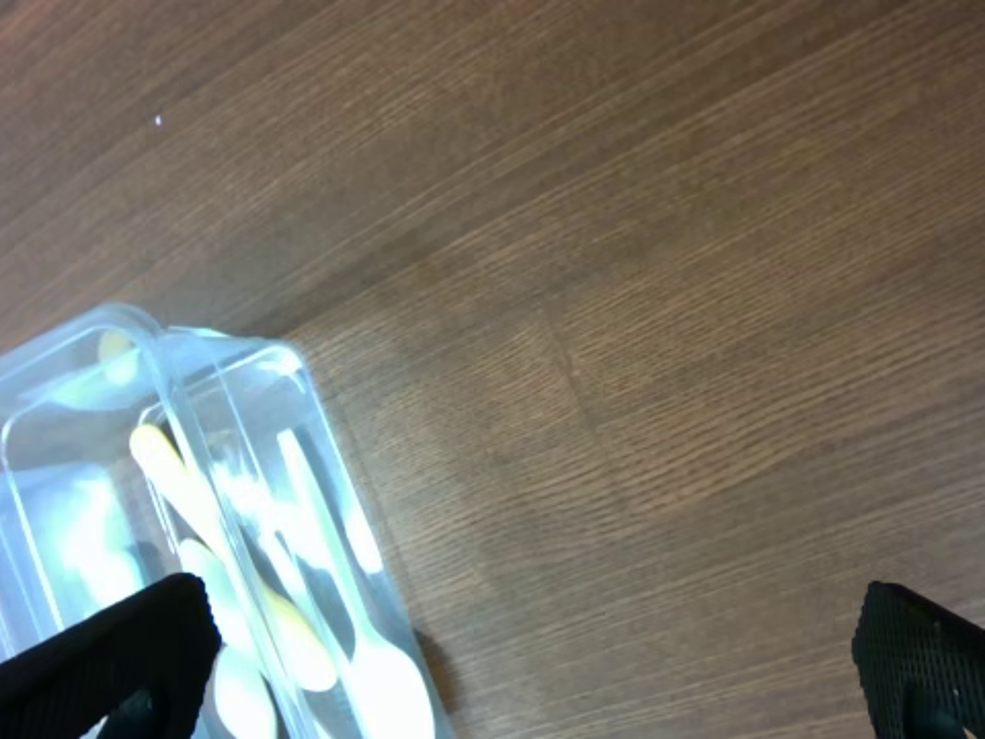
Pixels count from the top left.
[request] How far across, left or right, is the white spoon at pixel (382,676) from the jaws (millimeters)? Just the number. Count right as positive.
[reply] -69
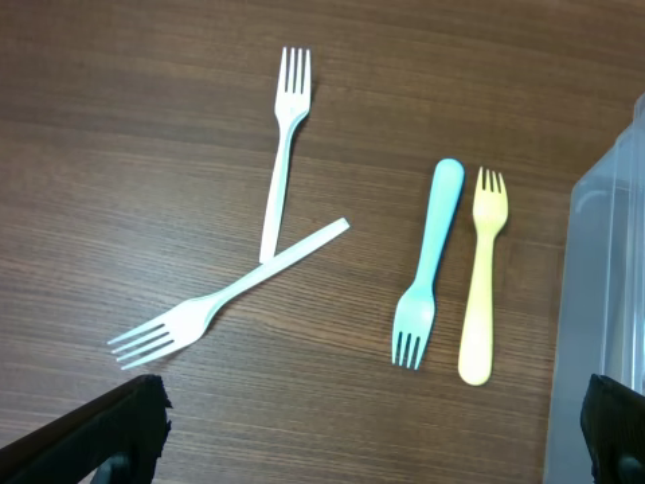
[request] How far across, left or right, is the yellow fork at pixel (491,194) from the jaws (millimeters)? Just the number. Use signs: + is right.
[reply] +85
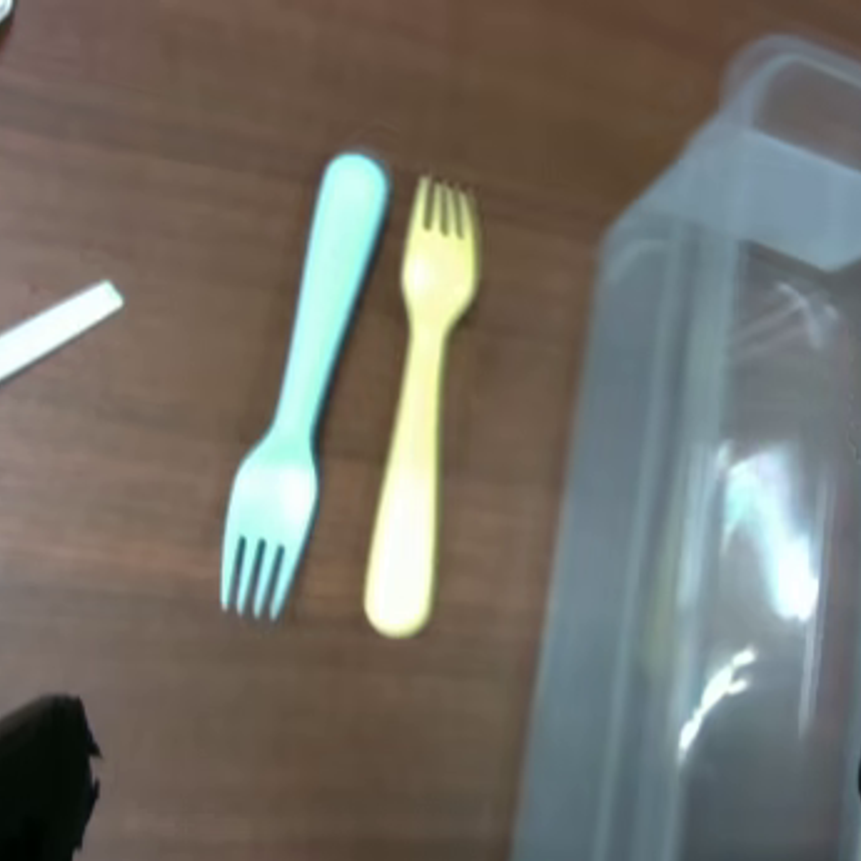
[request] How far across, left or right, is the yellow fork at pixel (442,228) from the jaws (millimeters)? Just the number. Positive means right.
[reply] -13
